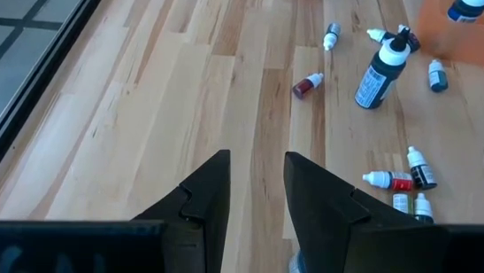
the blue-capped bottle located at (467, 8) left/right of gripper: Right.
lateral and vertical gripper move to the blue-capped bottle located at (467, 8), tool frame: 27 centimeters right, 6 centimeters up.
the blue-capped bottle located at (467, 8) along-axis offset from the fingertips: 27 centimeters.
